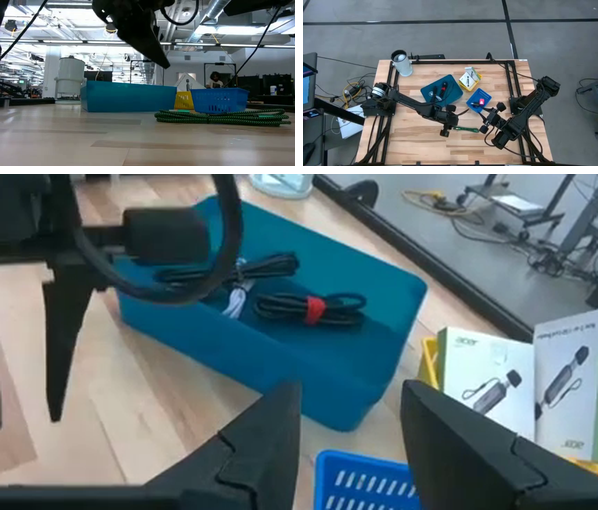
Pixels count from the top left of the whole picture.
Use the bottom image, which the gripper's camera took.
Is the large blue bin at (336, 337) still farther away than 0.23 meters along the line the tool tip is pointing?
yep

